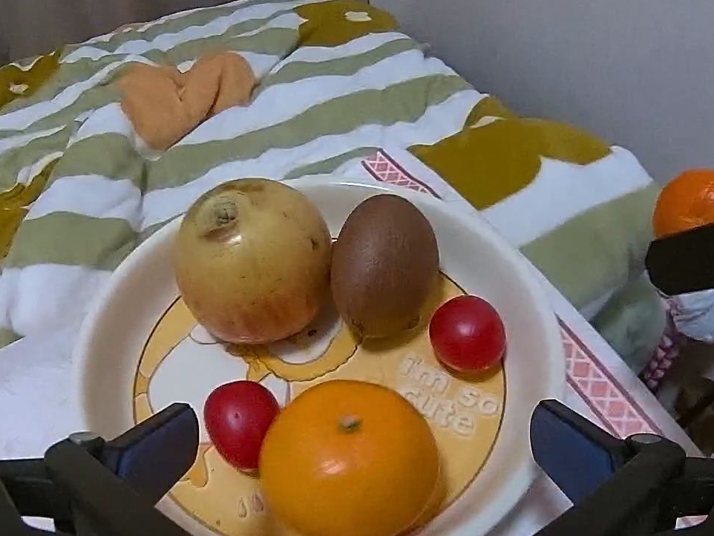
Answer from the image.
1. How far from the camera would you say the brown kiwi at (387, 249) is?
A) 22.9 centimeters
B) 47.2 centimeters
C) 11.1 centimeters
A) 22.9 centimeters
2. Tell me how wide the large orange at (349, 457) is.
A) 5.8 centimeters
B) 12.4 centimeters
A) 5.8 centimeters
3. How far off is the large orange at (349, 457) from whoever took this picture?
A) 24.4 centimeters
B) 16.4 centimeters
B) 16.4 centimeters
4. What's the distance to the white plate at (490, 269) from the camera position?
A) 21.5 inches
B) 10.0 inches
B) 10.0 inches
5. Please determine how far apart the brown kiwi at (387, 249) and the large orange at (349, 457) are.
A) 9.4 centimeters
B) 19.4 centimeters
A) 9.4 centimeters
